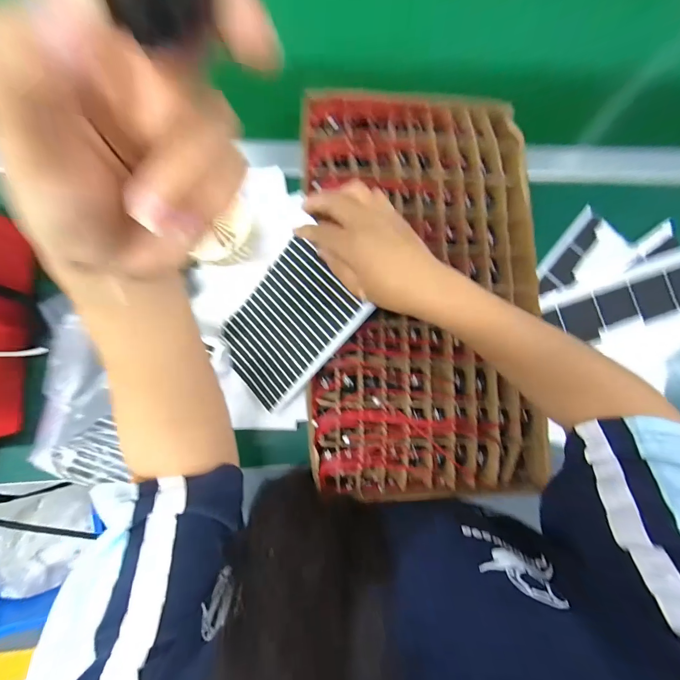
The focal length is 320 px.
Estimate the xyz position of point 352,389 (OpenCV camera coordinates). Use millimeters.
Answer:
(13, 55, 344)

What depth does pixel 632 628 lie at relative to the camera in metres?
0.176

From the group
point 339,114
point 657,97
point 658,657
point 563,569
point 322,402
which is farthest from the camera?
point 657,97

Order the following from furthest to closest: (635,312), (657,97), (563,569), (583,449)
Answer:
(657,97) > (635,312) > (583,449) > (563,569)

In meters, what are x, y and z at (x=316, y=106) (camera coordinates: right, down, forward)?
(-0.027, -0.258, 0.364)

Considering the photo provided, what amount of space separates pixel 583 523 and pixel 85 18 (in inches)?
13.58

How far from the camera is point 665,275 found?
427 mm

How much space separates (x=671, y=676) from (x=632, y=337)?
393 mm

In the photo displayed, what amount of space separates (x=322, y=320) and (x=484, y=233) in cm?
20.8

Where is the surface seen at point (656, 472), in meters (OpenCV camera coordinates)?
(0.215, 0.091, 0.220)

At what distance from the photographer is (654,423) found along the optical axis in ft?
0.777

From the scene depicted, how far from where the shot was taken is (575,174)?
3.933 ft

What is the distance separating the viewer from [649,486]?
21.7 cm

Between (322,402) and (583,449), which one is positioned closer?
(583,449)

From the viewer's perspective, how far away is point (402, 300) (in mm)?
255

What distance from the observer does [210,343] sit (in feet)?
1.127

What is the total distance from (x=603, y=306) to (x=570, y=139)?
3.663 feet

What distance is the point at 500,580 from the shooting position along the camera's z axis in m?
0.209

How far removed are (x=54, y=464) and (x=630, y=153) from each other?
4.985 feet

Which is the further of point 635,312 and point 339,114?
point 635,312

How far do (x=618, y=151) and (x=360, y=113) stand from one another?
1.132 m

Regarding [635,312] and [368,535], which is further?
[635,312]

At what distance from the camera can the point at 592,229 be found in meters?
0.429
